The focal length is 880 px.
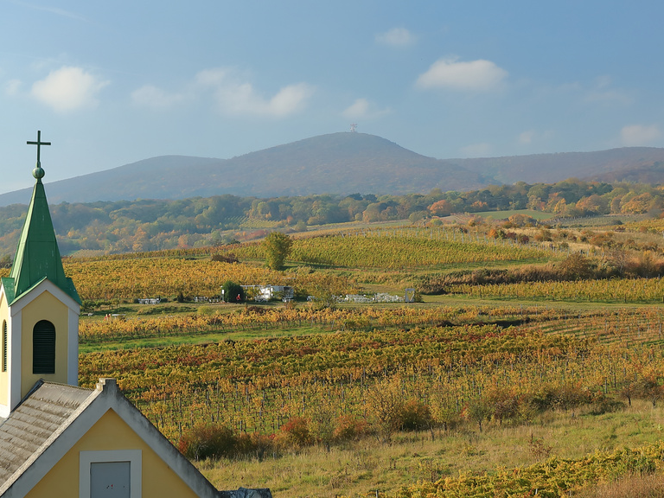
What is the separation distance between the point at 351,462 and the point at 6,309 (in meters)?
17.0

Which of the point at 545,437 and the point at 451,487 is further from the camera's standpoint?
the point at 545,437

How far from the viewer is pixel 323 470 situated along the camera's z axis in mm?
31116

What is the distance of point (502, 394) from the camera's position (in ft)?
141

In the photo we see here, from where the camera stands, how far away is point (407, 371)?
53.2 m

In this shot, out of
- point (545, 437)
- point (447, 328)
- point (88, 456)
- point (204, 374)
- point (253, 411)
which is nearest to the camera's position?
point (88, 456)

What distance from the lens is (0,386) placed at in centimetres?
1944

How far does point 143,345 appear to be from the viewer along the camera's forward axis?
66.6 meters

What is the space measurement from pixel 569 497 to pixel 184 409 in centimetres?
2511

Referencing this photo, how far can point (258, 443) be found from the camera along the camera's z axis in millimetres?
36798

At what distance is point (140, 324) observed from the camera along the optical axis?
2977 inches

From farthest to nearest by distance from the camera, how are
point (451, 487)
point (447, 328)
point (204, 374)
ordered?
point (447, 328), point (204, 374), point (451, 487)

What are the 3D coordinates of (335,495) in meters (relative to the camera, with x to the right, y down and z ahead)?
(0.06, 7.48, 26.86)

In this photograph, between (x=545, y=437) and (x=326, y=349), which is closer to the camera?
(x=545, y=437)

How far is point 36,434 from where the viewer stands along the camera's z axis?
15679 mm

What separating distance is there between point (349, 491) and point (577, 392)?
1949cm

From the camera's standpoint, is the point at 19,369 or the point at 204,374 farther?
the point at 204,374

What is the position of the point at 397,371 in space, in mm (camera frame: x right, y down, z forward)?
(3708, 7309, 53470)

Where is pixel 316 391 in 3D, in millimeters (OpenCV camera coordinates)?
(-913, 7778, 48289)

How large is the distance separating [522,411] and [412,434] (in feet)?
18.1

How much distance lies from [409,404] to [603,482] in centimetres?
1831

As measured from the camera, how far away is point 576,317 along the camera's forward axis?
3000 inches

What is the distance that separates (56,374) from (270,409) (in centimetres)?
2544
